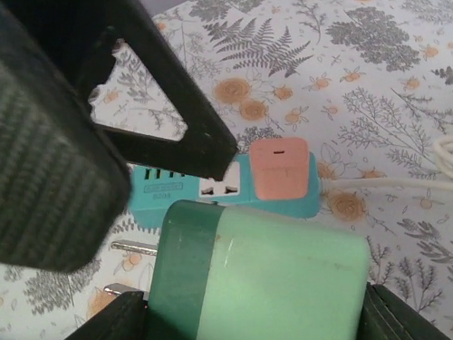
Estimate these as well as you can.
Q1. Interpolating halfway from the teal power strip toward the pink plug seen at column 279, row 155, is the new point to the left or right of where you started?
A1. Right

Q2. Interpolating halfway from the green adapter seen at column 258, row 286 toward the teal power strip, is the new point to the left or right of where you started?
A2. Left

